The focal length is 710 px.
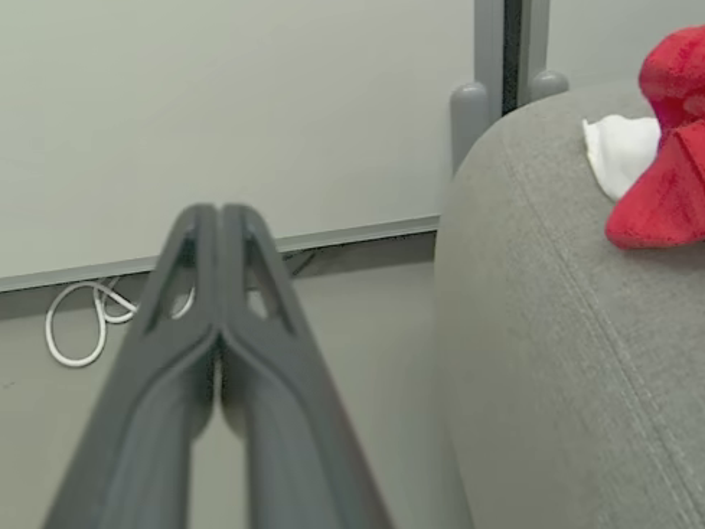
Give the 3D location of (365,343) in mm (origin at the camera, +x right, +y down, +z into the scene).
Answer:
(10, 87, 810)

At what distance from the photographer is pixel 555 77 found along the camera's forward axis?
76.4 centimetres

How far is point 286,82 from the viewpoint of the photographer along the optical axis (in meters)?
0.724

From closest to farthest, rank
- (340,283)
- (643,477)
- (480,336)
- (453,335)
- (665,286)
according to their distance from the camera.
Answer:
(643,477), (665,286), (480,336), (453,335), (340,283)

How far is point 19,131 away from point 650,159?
0.606 meters

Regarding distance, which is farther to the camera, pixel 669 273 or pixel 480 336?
pixel 480 336

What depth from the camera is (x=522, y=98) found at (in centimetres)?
77.9

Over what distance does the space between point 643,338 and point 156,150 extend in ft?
1.851

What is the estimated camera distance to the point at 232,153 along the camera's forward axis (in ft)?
2.502

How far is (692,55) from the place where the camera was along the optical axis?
1.057ft

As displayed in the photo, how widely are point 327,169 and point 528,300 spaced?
1.478 feet

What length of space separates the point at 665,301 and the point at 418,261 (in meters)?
0.597

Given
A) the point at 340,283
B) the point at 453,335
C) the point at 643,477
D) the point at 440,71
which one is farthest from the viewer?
the point at 340,283

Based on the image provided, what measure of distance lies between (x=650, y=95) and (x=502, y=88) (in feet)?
1.479

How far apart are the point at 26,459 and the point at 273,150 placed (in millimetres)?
415

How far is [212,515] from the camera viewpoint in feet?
2.070

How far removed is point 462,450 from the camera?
1.641ft

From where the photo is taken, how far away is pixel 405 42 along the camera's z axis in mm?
718

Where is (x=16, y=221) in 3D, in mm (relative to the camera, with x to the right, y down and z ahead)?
(-391, -47, 773)

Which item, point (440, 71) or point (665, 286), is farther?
point (440, 71)

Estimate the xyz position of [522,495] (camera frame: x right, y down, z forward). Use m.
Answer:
(0.078, 0.108, 0.365)

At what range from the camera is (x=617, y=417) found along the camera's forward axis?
0.301 metres

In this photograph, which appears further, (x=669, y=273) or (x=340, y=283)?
(x=340, y=283)
